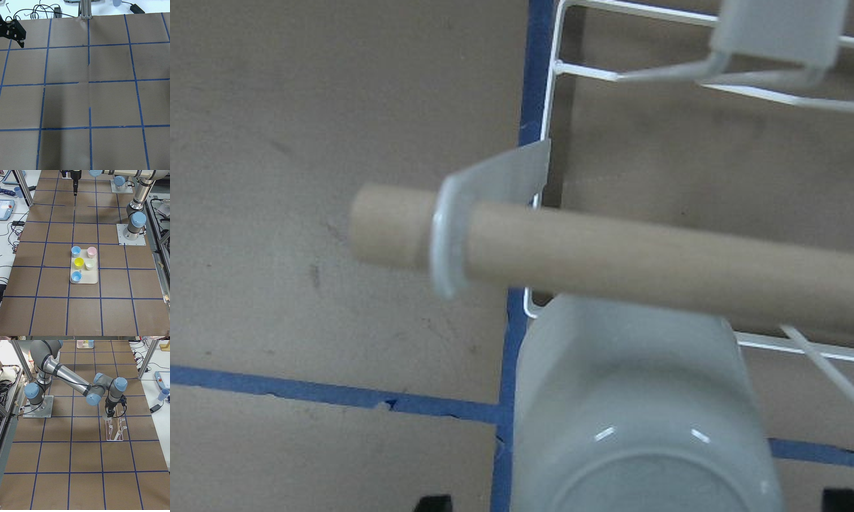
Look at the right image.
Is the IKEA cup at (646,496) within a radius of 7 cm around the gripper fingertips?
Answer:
yes
